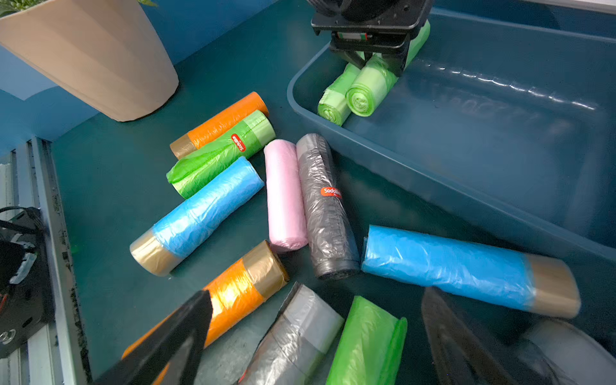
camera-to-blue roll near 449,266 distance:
17.9 cm.
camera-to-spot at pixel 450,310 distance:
7.7 cm.
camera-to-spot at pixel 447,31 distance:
31.8 cm.
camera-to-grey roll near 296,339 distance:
16.9 cm.
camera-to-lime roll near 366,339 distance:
16.4 cm.
